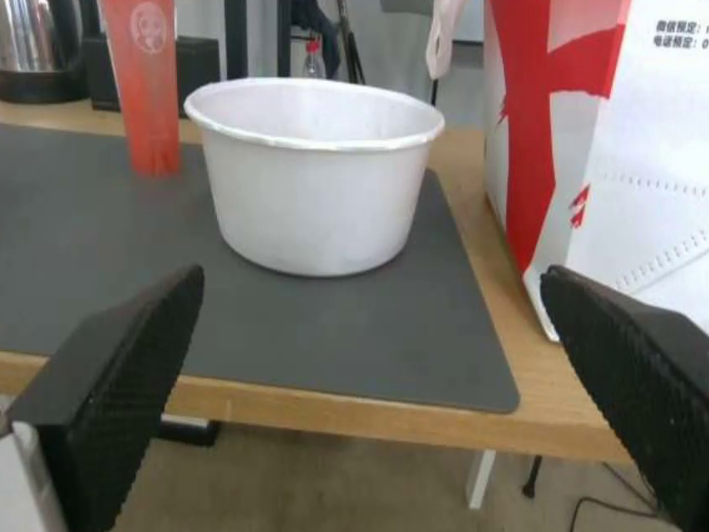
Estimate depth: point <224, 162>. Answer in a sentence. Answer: From where the picture was taken, point <224, 162> is about 0.297 m away.
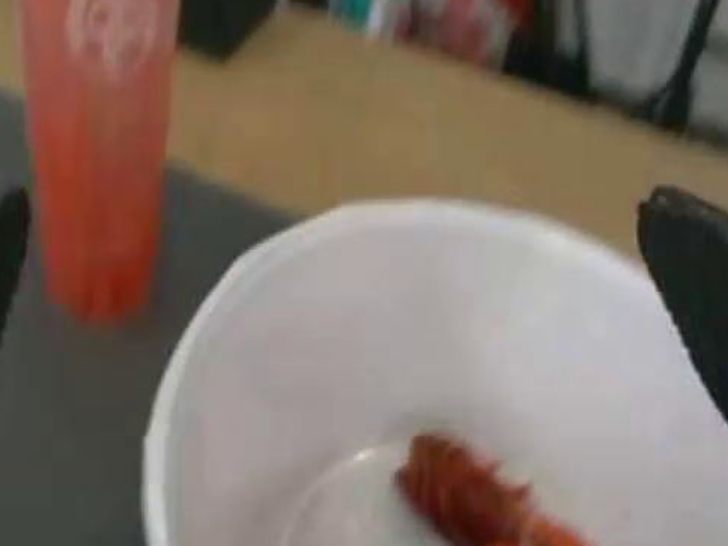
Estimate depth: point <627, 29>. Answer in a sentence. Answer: From where the picture was taken, point <627, 29> is about 2.729 m away.
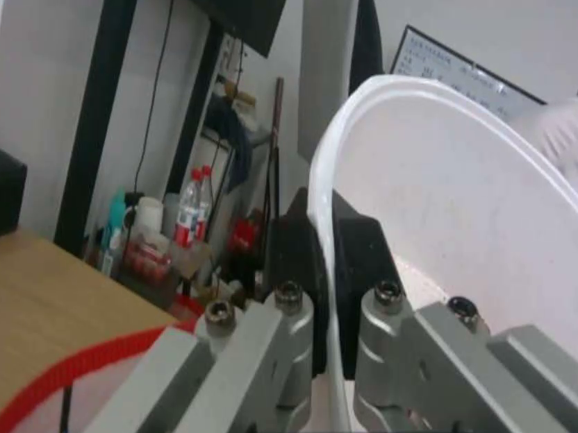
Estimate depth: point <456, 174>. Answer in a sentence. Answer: From where the picture was taken, point <456, 174> is about 0.213 m away.
